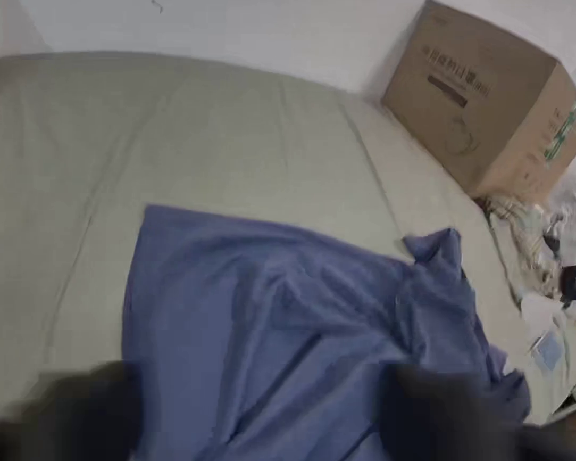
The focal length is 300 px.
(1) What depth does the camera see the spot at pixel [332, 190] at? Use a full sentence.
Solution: The z-distance from the camera to the spot at pixel [332, 190] is 54.5 cm.
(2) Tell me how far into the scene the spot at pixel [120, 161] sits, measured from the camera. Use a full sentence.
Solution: Along the camera's viewing axis, the spot at pixel [120, 161] is 41.1 cm out.
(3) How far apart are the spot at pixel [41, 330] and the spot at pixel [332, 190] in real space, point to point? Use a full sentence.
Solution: The straight-line distance between the spot at pixel [41, 330] and the spot at pixel [332, 190] is 48.8 cm.
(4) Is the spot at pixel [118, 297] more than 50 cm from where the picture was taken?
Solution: No.
